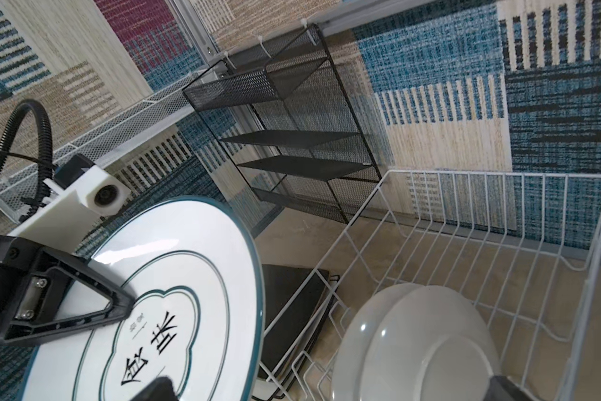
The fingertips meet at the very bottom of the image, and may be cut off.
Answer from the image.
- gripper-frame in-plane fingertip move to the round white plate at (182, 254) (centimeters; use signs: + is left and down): [10.2, 3.6]
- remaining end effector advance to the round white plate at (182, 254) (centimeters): 12.9
